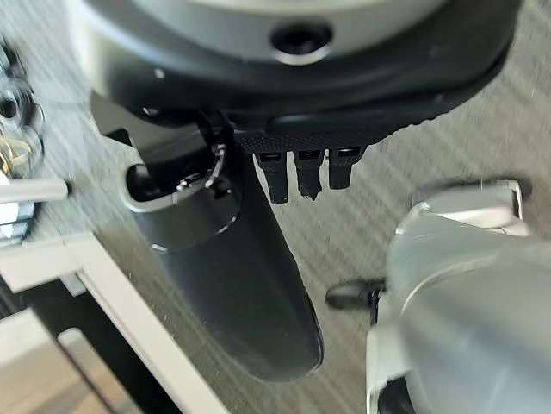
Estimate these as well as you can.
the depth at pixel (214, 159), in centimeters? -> 6.4 cm
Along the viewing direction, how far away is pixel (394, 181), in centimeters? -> 57.6 cm
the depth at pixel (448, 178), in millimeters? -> 547 mm
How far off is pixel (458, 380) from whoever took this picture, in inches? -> 6.6 in
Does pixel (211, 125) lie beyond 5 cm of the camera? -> Yes
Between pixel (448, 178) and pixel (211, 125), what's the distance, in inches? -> 24.4 in
